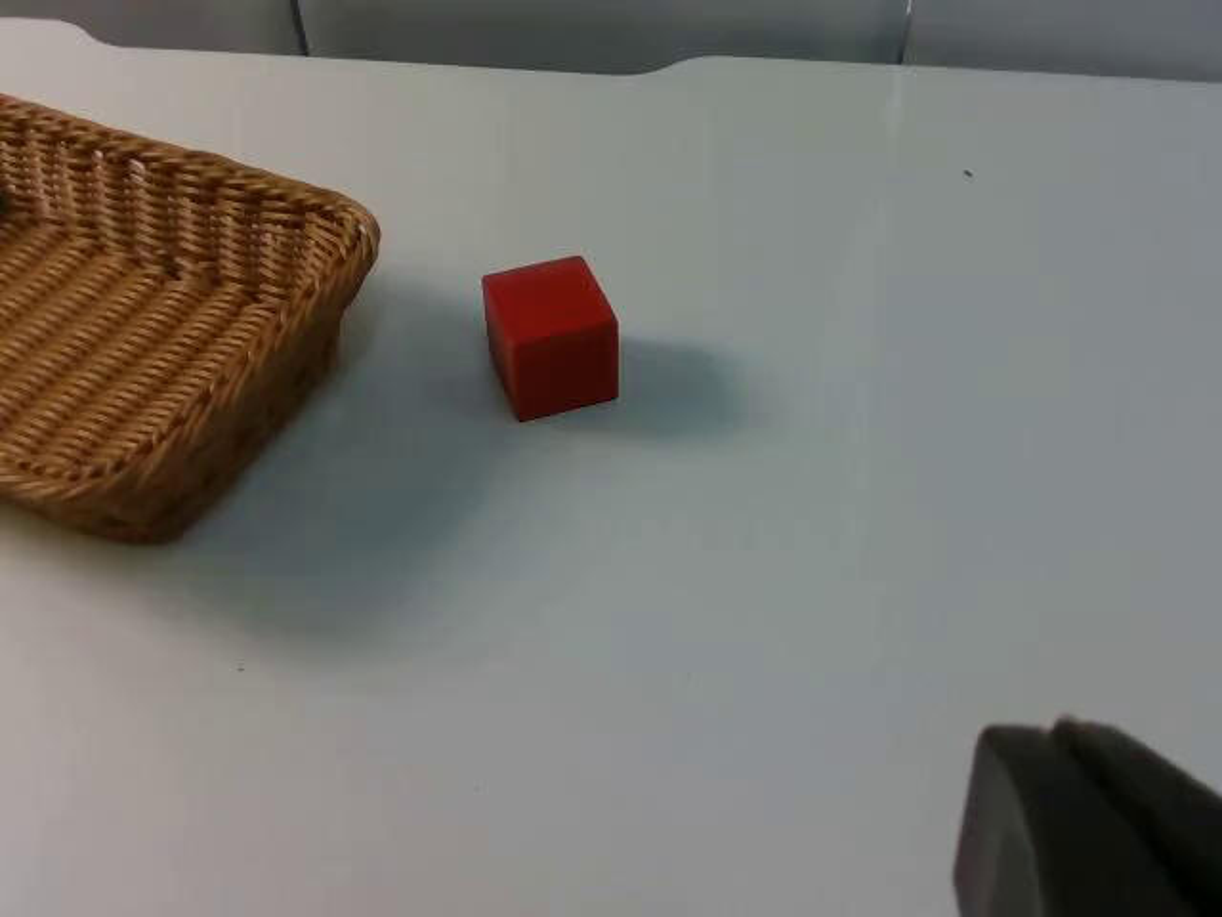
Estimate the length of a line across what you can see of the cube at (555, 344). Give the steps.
Real size ≈ 6.8 cm
Endpoints: (536, 263), (571, 408)
Size in pixels = sqrt((571 - 536)^2 + (408 - 263)^2) = 149 px
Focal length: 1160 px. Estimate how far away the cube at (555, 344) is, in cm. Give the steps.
Distance from the camera = focal length * real size / size in pixels = 1160 * 6.8 / 149 = 52.9 cm
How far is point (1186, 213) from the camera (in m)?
0.638
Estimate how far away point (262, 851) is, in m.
0.401
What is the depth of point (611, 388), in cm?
54.0
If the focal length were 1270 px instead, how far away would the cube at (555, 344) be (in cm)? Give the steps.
Distance from the camera = focal length * real size / size in pixels = 1270 * 6.8 / 149 = 58.0 cm
